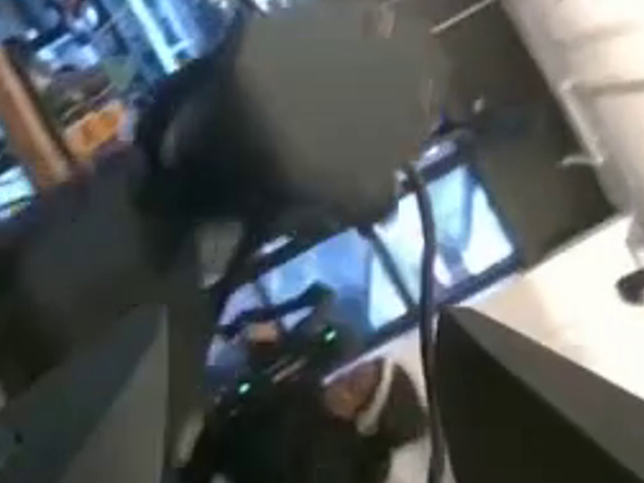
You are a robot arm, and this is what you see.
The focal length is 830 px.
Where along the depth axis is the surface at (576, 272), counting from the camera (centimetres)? Its depth is about 467.8 centimetres.
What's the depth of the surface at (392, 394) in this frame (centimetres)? It's about 225.8 centimetres away.
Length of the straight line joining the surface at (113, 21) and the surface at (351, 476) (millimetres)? It's about 2749 millimetres.
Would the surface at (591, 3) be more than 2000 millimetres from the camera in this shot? yes
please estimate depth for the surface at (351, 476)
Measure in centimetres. Roughly 219.4 centimetres.
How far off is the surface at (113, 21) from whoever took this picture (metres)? Somewhere near 4.032 metres.
